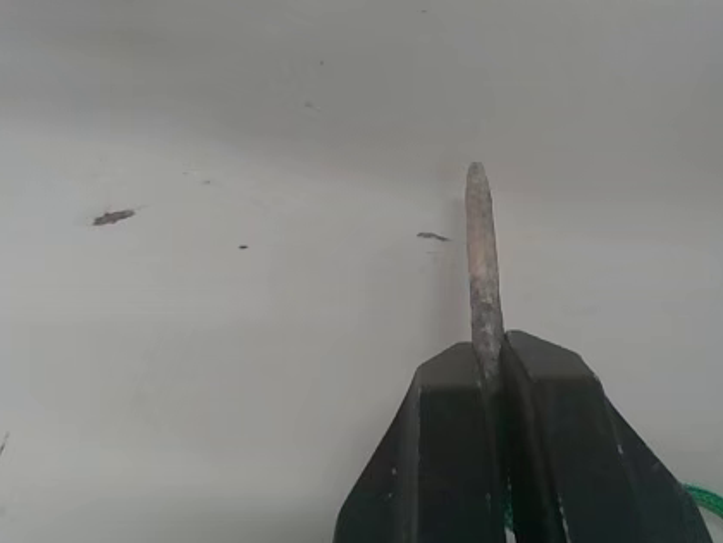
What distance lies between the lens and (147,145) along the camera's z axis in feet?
0.468

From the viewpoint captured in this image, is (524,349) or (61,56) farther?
(61,56)

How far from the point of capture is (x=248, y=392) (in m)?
0.115

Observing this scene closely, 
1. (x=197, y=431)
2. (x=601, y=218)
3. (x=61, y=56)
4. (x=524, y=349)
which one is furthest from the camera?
(x=61, y=56)

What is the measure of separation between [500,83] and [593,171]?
1.17 inches

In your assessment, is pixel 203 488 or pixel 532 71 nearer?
pixel 203 488

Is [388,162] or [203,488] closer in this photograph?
[203,488]

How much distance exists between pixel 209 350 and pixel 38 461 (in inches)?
1.21

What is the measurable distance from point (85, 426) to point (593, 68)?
0.128 m

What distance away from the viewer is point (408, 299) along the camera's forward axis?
0.124m

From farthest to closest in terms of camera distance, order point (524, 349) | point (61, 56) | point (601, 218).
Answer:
point (61, 56)
point (601, 218)
point (524, 349)

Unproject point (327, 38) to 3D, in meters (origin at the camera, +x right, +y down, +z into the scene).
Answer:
(-0.007, -0.053, 0.158)

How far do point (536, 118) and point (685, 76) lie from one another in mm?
41

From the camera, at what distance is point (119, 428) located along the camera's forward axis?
0.113 meters

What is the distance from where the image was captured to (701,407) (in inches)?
4.44

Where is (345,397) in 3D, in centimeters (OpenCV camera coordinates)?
(-0.3, 2.1, 11.4)

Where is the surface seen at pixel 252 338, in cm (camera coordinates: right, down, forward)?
(-1.9, 1.2, 12.0)

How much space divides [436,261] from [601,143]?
47 mm

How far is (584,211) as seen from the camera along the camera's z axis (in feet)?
0.438

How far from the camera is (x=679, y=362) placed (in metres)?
0.117

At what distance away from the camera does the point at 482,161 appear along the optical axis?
0.458 ft

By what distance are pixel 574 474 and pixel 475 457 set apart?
10mm

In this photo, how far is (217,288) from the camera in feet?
0.412
